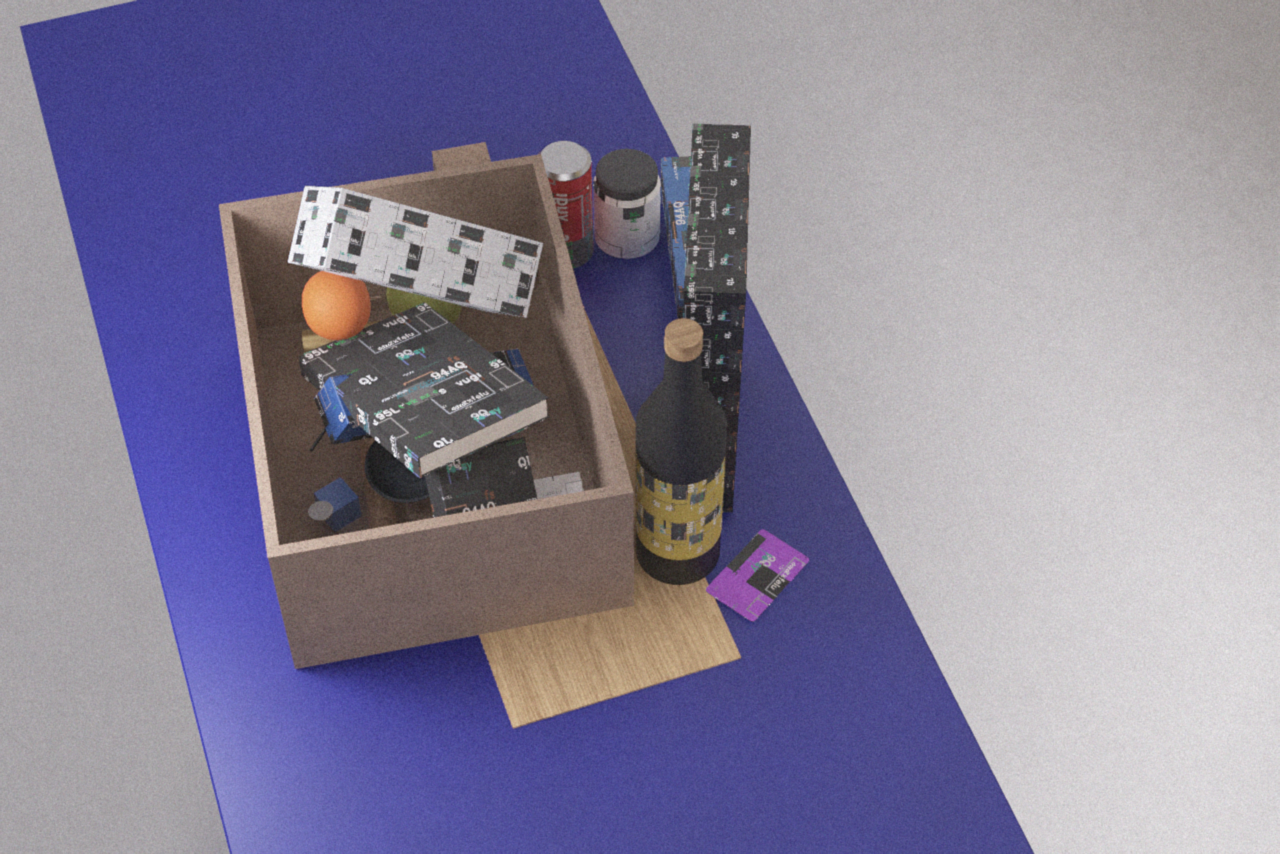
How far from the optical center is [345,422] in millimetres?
1835

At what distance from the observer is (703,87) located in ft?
11.825

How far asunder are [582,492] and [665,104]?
1941 mm

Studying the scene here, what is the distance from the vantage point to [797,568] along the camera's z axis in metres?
1.893

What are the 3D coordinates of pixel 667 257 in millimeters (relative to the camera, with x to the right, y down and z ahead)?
(28, -170, 2127)

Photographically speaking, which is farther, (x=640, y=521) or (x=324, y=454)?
(x=324, y=454)

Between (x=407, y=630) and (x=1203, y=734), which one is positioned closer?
(x=407, y=630)

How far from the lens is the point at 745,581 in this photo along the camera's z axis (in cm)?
188.4

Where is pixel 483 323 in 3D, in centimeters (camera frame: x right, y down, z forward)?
(-15.3, -10.1, 206.7)

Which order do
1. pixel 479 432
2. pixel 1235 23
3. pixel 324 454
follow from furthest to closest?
pixel 1235 23 → pixel 324 454 → pixel 479 432

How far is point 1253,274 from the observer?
3.343 meters

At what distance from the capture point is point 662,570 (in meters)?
1.869

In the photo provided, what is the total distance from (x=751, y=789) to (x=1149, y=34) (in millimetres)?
2306

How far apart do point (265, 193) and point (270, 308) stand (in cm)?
19.0

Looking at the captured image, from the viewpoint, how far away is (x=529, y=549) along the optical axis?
1.766 meters

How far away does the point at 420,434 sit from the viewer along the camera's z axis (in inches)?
70.24

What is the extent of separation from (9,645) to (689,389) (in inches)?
61.21
